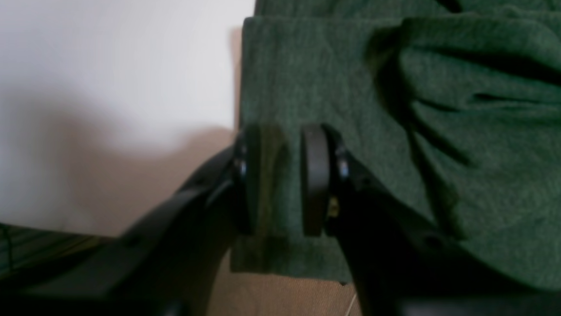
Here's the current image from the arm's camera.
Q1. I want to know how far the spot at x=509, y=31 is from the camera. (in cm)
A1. 9.7 cm.

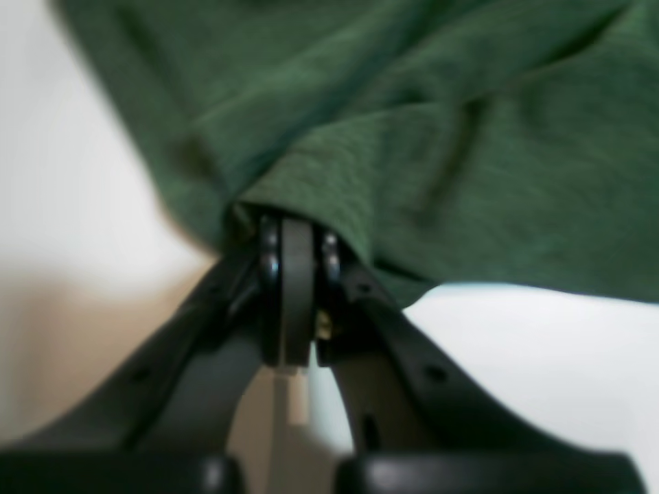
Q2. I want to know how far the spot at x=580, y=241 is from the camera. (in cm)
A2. 13.4 cm.

